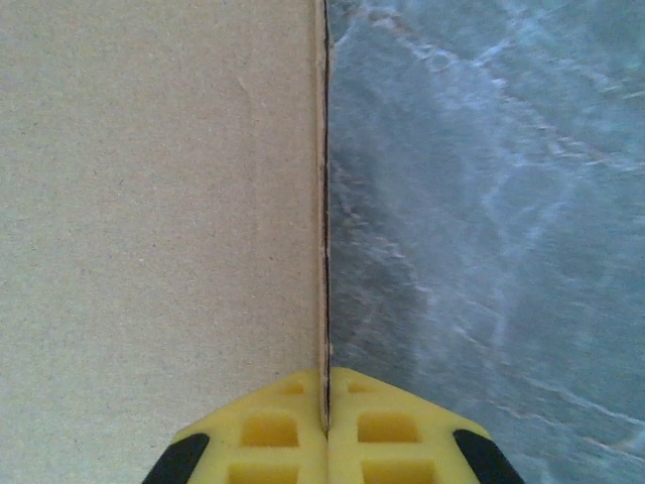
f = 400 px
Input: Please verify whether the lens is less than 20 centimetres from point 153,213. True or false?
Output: True.
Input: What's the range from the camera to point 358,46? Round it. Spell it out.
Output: Ten centimetres.
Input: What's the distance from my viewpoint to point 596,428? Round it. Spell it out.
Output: Eleven centimetres.
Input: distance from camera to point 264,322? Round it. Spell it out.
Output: Eleven centimetres.
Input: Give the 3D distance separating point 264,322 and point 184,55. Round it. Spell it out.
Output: Seven centimetres.
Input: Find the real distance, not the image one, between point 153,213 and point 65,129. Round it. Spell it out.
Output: Three centimetres.
